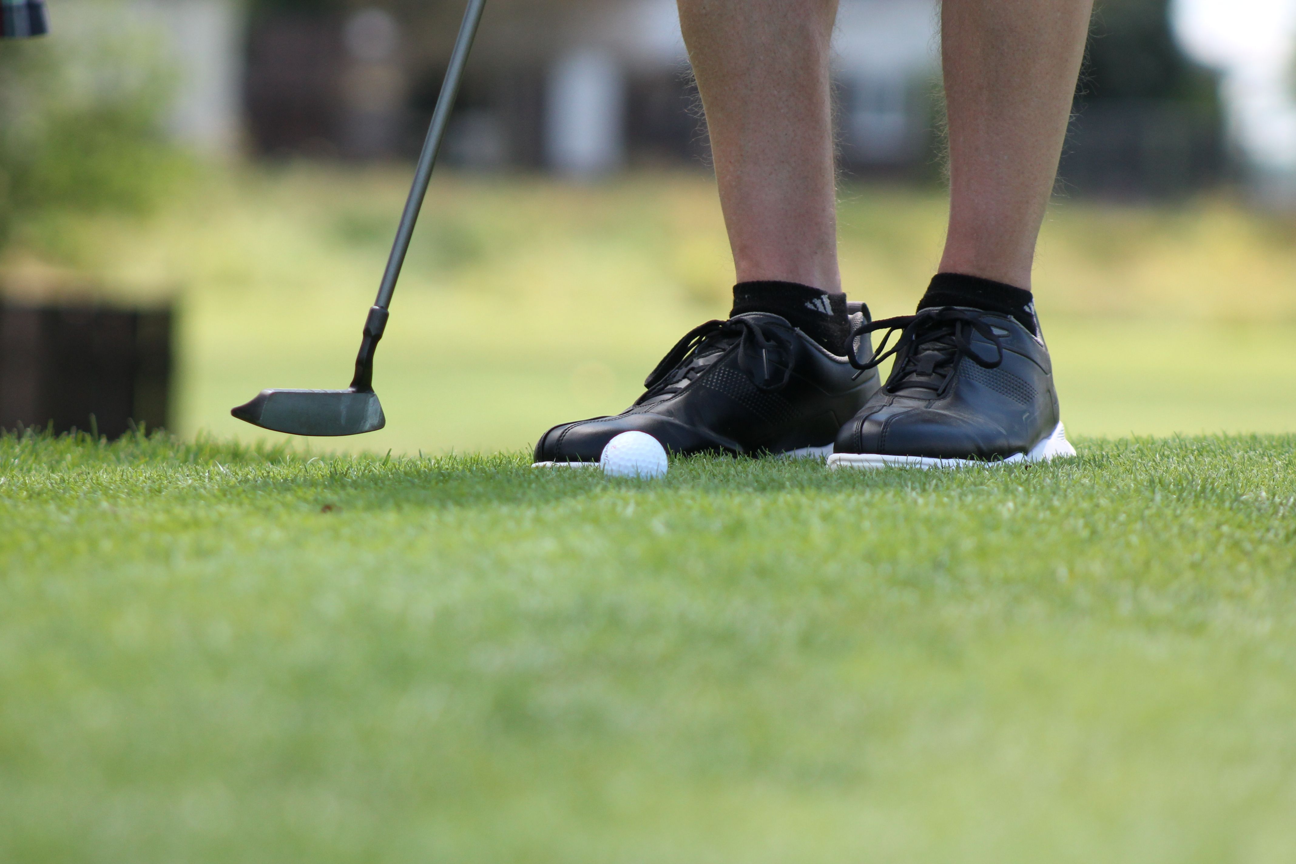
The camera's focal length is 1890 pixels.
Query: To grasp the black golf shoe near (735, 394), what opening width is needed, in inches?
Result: 3.6 in
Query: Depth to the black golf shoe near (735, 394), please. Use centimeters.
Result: 125.2 cm
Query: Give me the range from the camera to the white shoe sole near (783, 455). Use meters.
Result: 1.280 m
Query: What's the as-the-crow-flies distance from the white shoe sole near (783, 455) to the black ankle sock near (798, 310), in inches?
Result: 3.9 in
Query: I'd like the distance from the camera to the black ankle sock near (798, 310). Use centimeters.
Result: 128.6 cm
